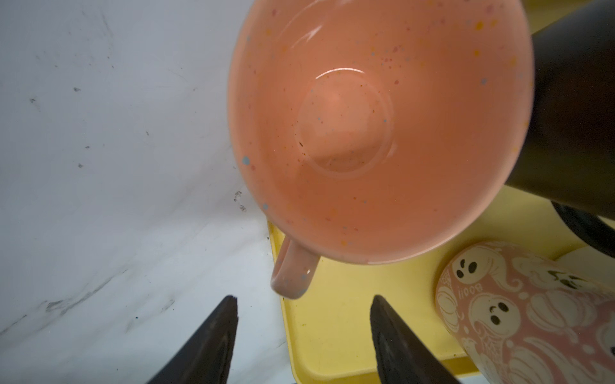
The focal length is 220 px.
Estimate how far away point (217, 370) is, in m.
0.08
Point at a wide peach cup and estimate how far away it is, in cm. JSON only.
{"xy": [381, 95], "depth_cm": 14.8}
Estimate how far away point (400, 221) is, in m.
0.11
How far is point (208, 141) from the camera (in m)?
0.16
